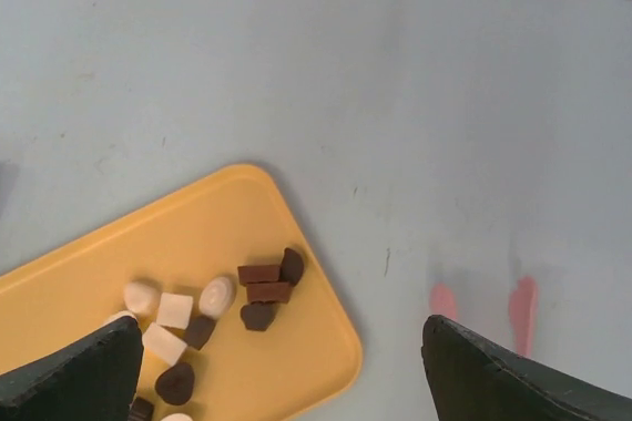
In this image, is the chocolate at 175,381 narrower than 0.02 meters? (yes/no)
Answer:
No.
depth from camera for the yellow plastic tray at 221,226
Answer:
The yellow plastic tray at 221,226 sits about 0.430 meters away.
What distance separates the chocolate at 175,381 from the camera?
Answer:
Around 0.377 meters.
